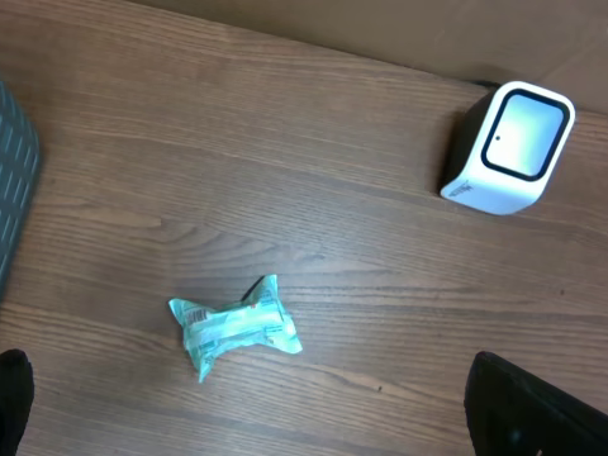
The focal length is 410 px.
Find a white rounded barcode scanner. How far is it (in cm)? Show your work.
Position in the image: (518, 120)
Endpoints: (480, 209), (533, 85)
Apparent size = √((533 - 480)² + (209 - 85)²) = 135 px
Physical size ≈ 13.6 cm
Distance from the camera = focal length · physical size / apparent size = 410 · 13.6 / 135 = 41.3 cm
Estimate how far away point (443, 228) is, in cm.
48.4
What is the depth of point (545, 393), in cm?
7.0
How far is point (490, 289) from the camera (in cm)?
47.7
